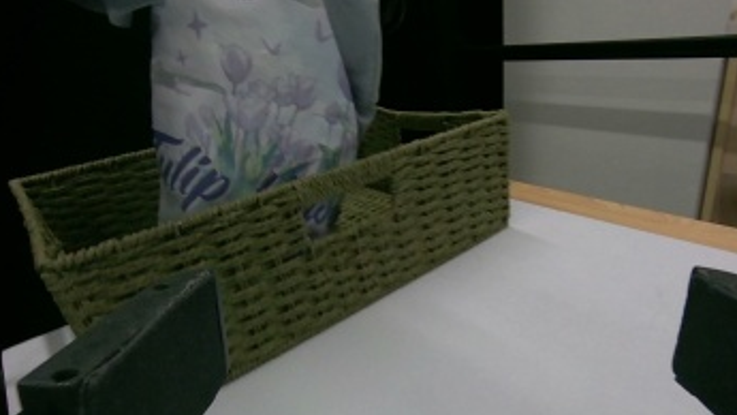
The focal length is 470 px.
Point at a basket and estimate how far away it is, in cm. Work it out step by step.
Pixel: (421, 191)
Edge pixels: (47, 289), (507, 206)
Apparent size = sqrt((507 - 47)**2 + (289 - 206)**2) = 467 px
Real size ~ 37.7 cm
Depth = focal length * real size / apparent size = 470 * 37.7 / 467 = 37.9 cm
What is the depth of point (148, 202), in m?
0.488
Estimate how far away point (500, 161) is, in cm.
45.1
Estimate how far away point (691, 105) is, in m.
1.294
